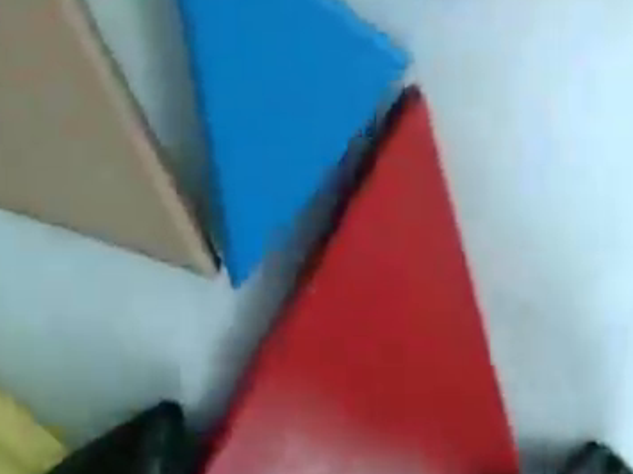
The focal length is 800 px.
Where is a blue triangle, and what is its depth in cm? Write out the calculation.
Position in the image: (295, 75)
Edges: (194, 83), (396, 47)
Apparent size = √((396 - 194)² + (83 - 47)²) = 205 px
Actual size ≈ 2.2 cm
Distance from the camera = focal length · actual size / apparent size = 800 · 2.2 / 205 = 8.6 cm
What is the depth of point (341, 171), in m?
0.10
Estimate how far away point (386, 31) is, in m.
0.09
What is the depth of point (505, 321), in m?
0.11
